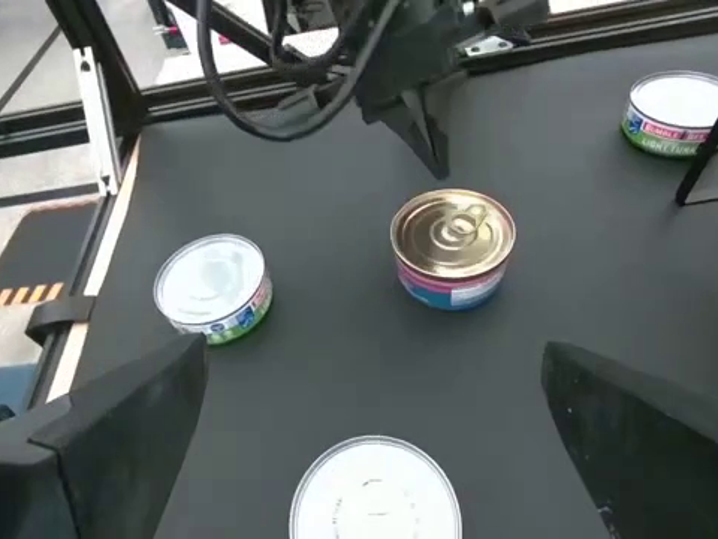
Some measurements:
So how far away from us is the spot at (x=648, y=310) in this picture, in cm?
In camera coordinates, the spot at (x=648, y=310) has a depth of 33.6 centimetres.
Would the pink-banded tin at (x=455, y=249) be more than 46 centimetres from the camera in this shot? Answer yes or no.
No
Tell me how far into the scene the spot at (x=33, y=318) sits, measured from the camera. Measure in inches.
Relative to the camera, the spot at (x=33, y=318) sits at a depth of 15.3 inches.
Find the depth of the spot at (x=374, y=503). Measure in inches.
In camera coordinates, the spot at (x=374, y=503) has a depth of 9.6 inches.
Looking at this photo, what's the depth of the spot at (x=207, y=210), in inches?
The z-distance from the camera to the spot at (x=207, y=210) is 17.9 inches.
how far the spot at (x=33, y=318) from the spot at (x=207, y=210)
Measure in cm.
Straight-line distance, the spot at (x=33, y=318) to the spot at (x=207, y=210): 17.3 centimetres.
